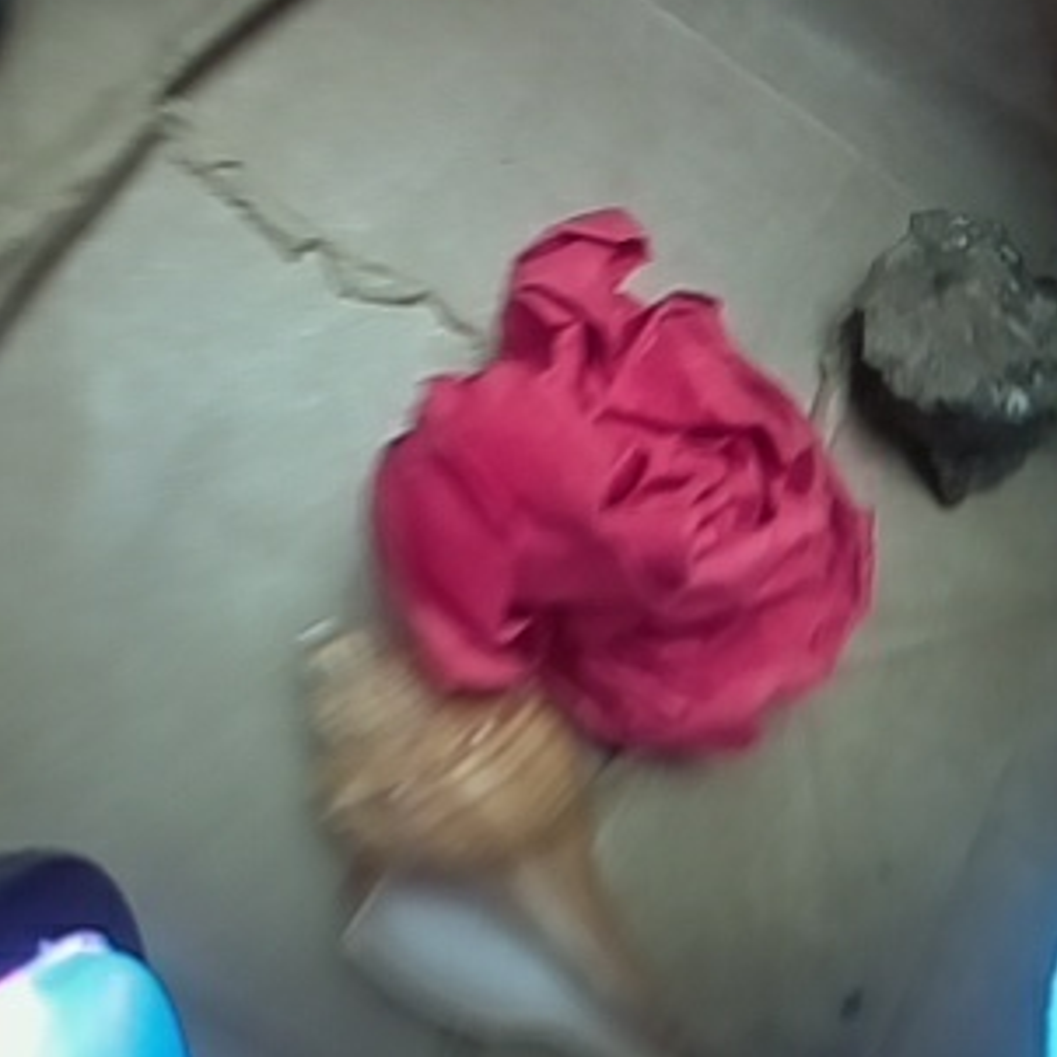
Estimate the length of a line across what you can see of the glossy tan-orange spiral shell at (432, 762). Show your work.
Real span: about 2.0 cm
Opposite edges: (394, 866), (456, 699)
Span in the image = sqrt((456 - 394)^2 + (866 - 699)^2) = 178 px
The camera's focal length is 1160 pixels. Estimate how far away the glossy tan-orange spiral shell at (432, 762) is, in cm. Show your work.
Distance = focal length * real span / span in the image = 1160 * 2.0 / 178 = 13.0 cm
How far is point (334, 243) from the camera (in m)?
0.158
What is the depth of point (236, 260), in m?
0.155
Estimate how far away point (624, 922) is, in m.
0.156
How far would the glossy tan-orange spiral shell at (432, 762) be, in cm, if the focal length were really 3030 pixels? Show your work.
Distance = focal length * real span / span in the image = 3030 * 2.0 / 178 = 34.0 cm
